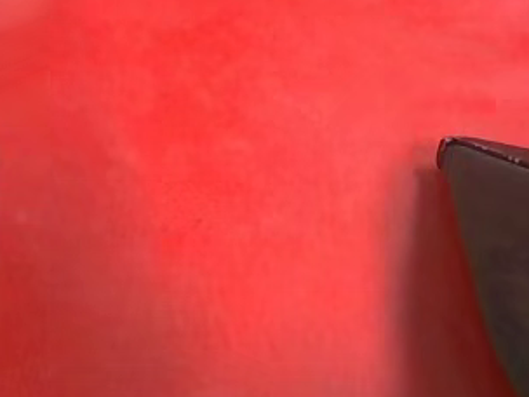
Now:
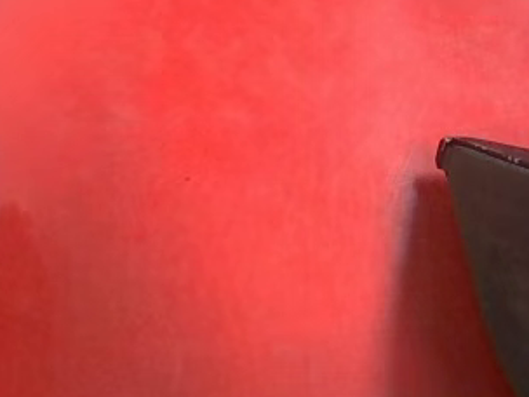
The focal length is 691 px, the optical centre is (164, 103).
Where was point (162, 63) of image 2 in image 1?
[145, 99]
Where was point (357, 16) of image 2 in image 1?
[343, 25]
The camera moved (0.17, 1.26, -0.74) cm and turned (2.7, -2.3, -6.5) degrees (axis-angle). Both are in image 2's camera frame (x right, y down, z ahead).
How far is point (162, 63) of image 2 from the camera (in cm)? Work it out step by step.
Match in image 1: (145, 99)
Lens distortion: small
With the camera's turn undone = (145, 99) rotated by (-2.7, 2.3, 6.5) degrees = (171, 131)
Disparity in y = 131 - 63 = 68 px
Pixels from centre = 131 - 103 = 28 px
Depth = (focal length × move down - pixels from centre × move ahead) / disparity = (691 × 1.26 - 28 × (-0.74)) / 68 = (870.66 - (-20.72)) / 68 = 891.38 / 68 = 13.1 cm
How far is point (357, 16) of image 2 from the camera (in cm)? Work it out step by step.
Match in image 1: (343, 25)
Lens distortion: small
With the camera's turn undone = (343, 25) rotated by (-2.7, 2.3, 6.5) degrees = (378, 80)
Disparity in y = 80 - 16 = 64 px
Pixels from centre = 80 - 103 = -23 px
Depth = (focal length × move down - pixels from centre × move ahead) / disparity = (691 × 1.26 - (-23) × (-0.74)) / 64 = (870.66 - 17.02) / 64 = 853.64 / 64 = 13.3 cm
